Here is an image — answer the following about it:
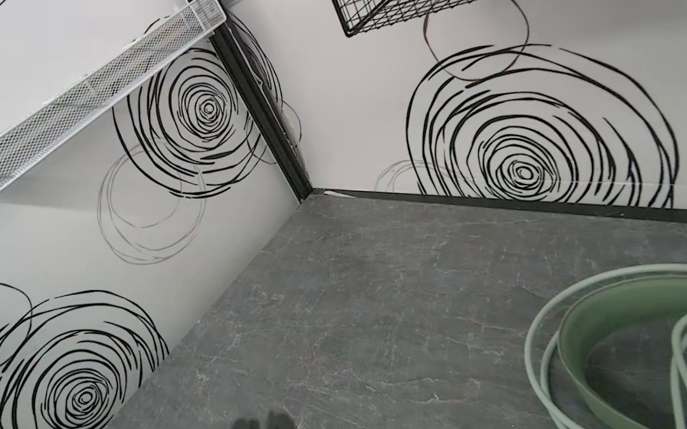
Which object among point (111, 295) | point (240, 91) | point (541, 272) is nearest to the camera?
point (541, 272)

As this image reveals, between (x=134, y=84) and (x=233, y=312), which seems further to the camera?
(x=233, y=312)

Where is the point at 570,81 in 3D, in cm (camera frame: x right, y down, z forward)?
(24.3, -14.0, 52.7)

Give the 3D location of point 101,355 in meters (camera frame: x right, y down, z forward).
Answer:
(-0.398, 0.218, 0.645)

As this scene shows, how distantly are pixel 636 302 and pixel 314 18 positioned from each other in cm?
51.7

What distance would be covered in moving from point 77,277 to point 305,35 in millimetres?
519

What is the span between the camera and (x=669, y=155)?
0.521 meters

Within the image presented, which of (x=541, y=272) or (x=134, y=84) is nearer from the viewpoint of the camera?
(x=541, y=272)

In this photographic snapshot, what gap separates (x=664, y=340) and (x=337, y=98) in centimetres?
50.9

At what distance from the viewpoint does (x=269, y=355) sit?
0.575 metres

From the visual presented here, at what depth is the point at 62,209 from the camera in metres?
0.585

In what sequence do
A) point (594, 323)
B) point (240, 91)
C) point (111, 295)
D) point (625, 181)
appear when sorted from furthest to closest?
point (240, 91) → point (111, 295) → point (625, 181) → point (594, 323)

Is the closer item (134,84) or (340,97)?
(134,84)

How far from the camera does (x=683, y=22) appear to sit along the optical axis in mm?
444

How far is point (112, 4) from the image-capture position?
0.615m

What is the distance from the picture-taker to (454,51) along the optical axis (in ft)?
1.901

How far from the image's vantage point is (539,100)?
56.0 centimetres

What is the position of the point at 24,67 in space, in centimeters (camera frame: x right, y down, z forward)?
(-46.0, -19.9, 53.0)

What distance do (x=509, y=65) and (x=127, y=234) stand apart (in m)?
0.601

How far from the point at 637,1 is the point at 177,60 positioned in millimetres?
620

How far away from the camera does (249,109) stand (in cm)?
82.3

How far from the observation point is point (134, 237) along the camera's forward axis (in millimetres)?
672

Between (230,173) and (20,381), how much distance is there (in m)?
0.469
